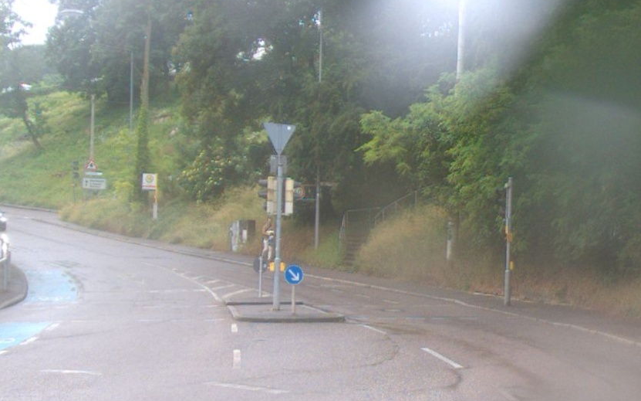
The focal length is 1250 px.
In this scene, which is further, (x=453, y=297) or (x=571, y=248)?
(x=453, y=297)

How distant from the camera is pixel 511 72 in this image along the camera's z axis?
115 ft

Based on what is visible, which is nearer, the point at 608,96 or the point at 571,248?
the point at 608,96

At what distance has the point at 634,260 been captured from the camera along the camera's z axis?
30.8 metres

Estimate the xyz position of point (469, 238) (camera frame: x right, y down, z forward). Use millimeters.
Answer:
(4908, 1177, 41152)

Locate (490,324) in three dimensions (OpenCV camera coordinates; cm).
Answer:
(384, 267, 2806)

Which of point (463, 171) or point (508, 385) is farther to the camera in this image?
point (463, 171)

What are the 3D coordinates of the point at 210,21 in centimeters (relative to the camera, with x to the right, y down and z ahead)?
(-469, -738, 5598)

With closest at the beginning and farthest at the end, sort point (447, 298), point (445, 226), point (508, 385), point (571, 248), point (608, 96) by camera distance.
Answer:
point (508, 385)
point (608, 96)
point (571, 248)
point (447, 298)
point (445, 226)

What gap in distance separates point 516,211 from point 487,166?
6.71 feet

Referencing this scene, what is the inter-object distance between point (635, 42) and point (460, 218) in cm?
1620

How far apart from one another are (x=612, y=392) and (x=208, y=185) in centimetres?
5466

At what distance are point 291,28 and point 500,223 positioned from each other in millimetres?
20642

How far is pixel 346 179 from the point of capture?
55.0 m

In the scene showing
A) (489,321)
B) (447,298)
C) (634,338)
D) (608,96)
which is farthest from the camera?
(447,298)

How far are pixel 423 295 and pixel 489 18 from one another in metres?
8.31

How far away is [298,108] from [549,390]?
124 ft

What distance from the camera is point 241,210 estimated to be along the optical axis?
6412cm

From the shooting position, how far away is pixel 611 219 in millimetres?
31543

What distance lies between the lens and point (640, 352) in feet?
68.4

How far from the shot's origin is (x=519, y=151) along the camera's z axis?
34162 mm

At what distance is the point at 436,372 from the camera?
58.0 ft

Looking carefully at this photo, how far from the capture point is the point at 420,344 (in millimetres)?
22039
